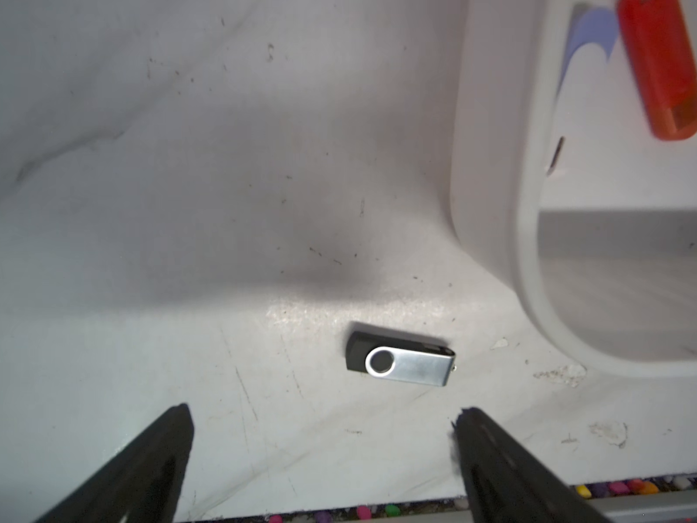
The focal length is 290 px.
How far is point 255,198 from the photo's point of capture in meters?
0.128

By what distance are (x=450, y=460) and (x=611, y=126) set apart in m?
0.182

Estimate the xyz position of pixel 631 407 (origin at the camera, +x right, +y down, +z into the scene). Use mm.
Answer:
(169, 82, 188)

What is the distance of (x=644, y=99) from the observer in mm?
135

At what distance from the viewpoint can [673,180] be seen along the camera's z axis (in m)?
0.149

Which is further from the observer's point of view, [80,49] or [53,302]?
[53,302]

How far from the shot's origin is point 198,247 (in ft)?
0.426

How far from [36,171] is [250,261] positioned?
9.3 centimetres

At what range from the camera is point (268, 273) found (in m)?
0.137

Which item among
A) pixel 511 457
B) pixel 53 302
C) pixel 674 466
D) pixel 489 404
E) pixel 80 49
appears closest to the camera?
pixel 511 457

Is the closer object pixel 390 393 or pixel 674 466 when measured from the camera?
pixel 390 393

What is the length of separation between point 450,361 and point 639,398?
0.427ft

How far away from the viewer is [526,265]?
0.079 meters

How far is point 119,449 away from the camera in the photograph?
15.1cm

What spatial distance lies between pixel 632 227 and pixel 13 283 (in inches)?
11.55

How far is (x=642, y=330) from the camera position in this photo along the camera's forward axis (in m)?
0.113

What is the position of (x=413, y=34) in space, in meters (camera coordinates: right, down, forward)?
(0.026, -0.086, 0.119)

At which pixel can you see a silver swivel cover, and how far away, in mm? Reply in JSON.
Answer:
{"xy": [401, 363], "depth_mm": 148}
